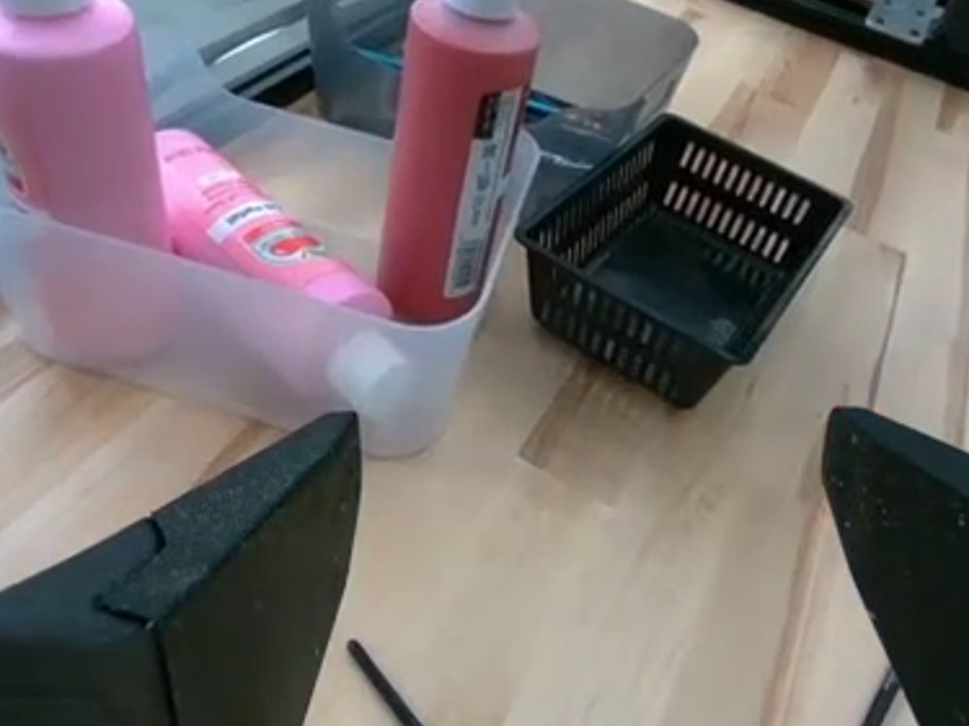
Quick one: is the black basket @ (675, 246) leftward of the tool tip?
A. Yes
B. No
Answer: B
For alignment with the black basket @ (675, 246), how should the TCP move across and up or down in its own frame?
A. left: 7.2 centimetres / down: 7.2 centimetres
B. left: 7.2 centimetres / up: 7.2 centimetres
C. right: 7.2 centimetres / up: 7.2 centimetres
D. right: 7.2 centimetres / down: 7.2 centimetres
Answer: D
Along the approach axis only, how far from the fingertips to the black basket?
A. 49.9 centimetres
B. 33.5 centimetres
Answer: B
